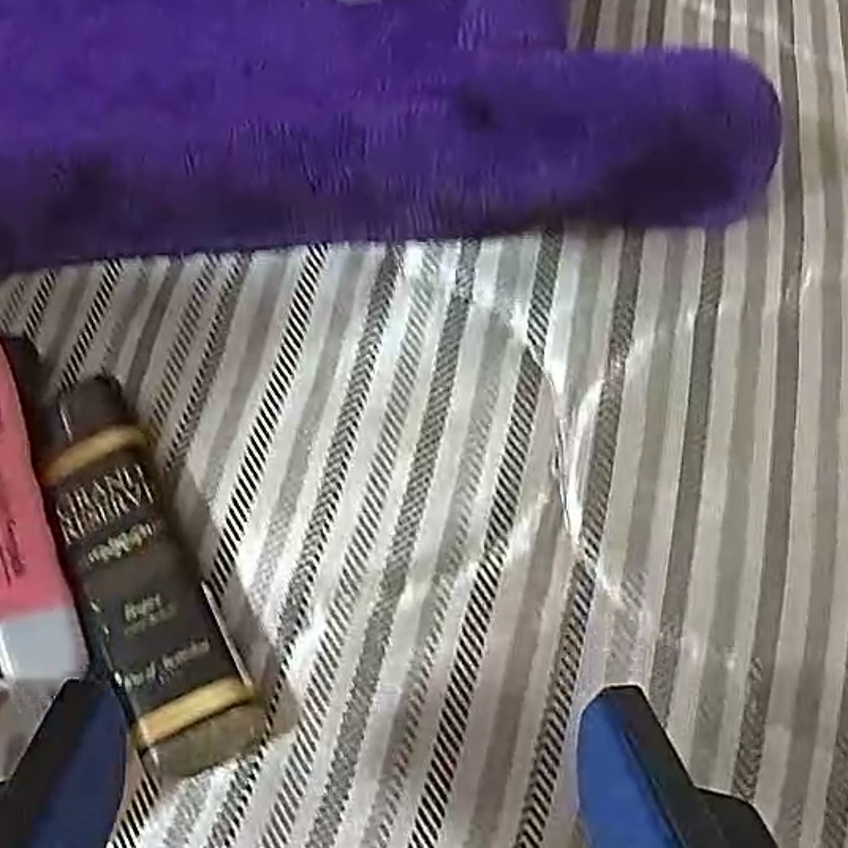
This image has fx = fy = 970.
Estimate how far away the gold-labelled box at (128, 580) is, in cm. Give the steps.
Real span ≈ 2.3 cm
Opposite edges: (77, 603), (195, 552)
Apparent span = √((195 − 77)² + (603 − 552)²) = 129 px
Distance from the camera = focal length × real span / apparent span = 970 × 2.3 / 129 = 17.3 cm
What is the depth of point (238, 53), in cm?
22.7
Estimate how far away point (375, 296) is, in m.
0.191
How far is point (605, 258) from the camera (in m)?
0.180
